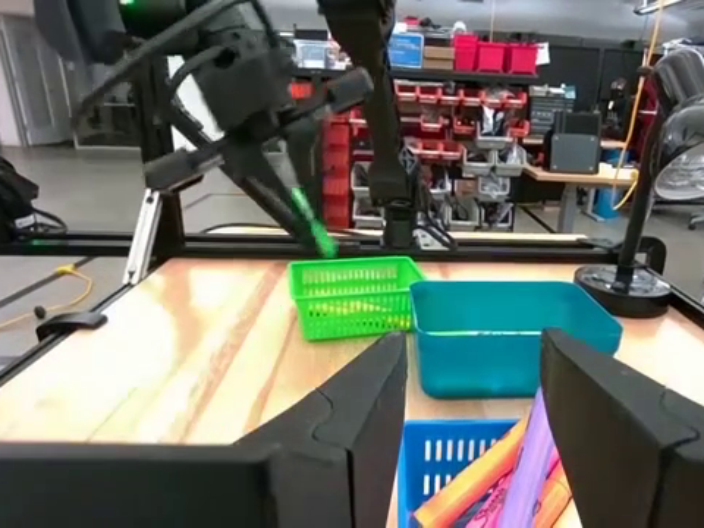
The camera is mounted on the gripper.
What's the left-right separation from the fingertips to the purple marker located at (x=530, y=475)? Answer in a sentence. That's 4.9 centimetres to the right.
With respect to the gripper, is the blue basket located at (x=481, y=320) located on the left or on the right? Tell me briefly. Should be right.
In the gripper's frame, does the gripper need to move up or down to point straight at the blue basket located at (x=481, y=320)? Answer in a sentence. In the end effector's frame, the vertical direction toward the blue basket located at (x=481, y=320) is down.
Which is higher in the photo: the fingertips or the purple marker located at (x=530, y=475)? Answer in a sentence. In the photo, the fingertips appear higher than the purple marker located at (x=530, y=475).
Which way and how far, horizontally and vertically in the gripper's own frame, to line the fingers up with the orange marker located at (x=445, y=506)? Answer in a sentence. Move 0.1 centimetres to the right and 15.4 centimetres down.
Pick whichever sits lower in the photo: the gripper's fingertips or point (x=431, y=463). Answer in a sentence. Point (x=431, y=463) is lower in the photo.
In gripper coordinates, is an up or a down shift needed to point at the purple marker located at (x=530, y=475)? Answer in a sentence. In gripper coordinates, pointing straight at the purple marker located at (x=530, y=475) requires the gripper to move down.
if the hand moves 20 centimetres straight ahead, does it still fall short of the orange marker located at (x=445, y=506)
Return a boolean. False
